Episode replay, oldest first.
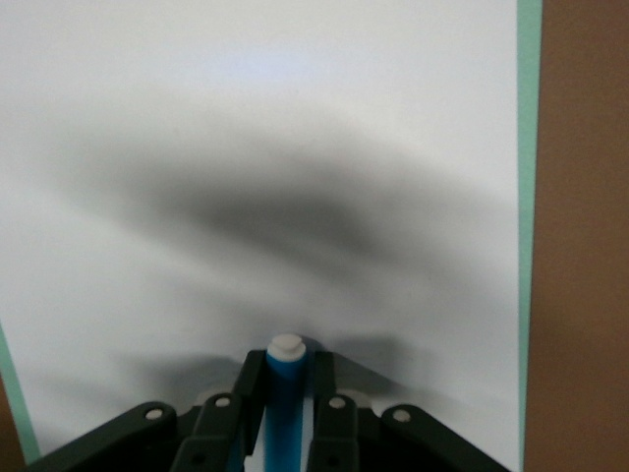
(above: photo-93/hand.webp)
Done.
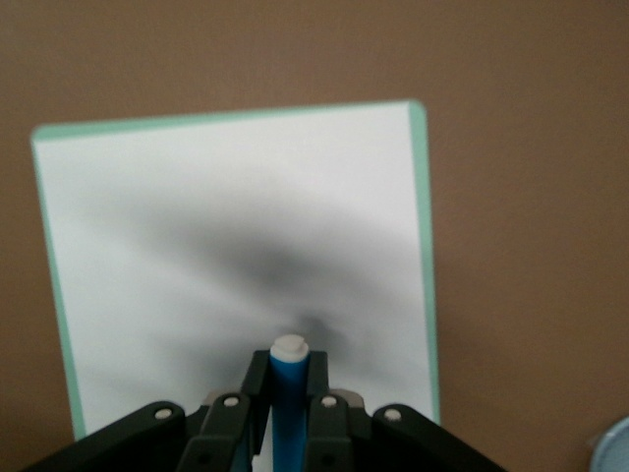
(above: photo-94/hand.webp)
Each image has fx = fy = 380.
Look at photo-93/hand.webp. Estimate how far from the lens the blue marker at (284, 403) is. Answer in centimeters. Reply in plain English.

The scene depth at the blue marker at (284, 403) is 15.4 cm.

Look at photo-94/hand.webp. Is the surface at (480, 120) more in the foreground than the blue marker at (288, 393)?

no

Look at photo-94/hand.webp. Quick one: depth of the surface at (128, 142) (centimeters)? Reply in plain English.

Relative to the camera, the surface at (128, 142) sits at a depth of 21.0 cm.

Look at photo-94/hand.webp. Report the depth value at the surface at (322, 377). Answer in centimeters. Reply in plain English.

The z-distance from the camera to the surface at (322, 377) is 13.7 cm.

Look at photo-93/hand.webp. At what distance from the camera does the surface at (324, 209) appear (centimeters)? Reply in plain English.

The scene depth at the surface at (324, 209) is 14.4 cm.

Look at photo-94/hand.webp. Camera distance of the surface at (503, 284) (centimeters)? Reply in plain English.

Looking through the camera, the surface at (503, 284) is about 22.8 cm away.

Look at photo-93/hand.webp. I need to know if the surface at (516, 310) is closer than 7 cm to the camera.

no

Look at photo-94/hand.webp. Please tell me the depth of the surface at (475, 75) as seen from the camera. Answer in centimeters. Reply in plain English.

The camera sees the surface at (475, 75) at a depth of 21.7 cm.

